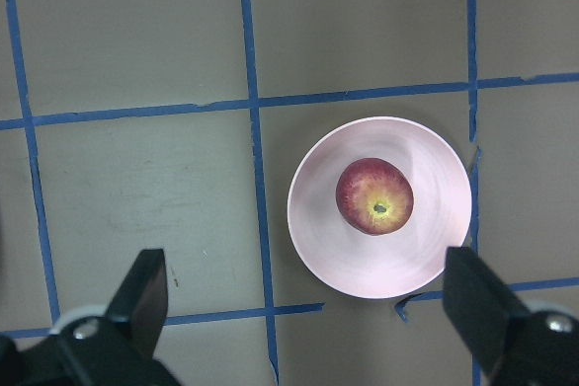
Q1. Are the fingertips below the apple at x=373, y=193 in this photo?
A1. yes

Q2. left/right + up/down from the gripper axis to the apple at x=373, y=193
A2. 79 mm right / 60 mm down

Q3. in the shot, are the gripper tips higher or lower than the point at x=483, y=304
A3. higher

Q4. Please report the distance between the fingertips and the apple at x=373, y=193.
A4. 288 mm

